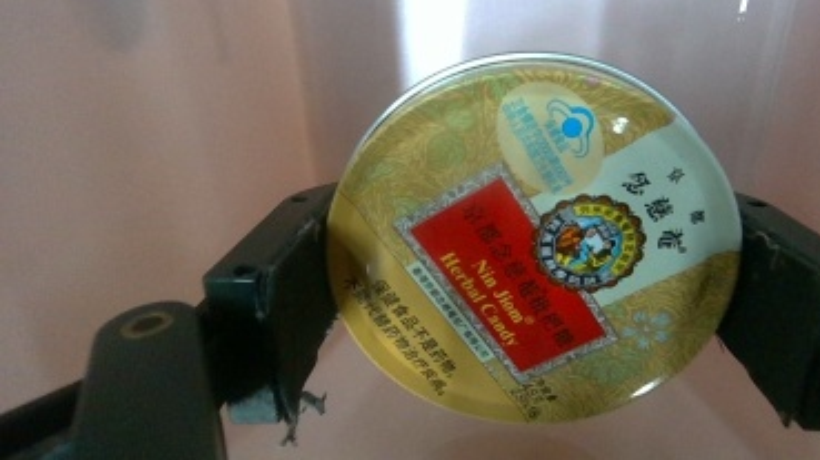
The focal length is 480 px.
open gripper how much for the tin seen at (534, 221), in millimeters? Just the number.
67
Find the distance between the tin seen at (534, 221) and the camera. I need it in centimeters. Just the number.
7.7
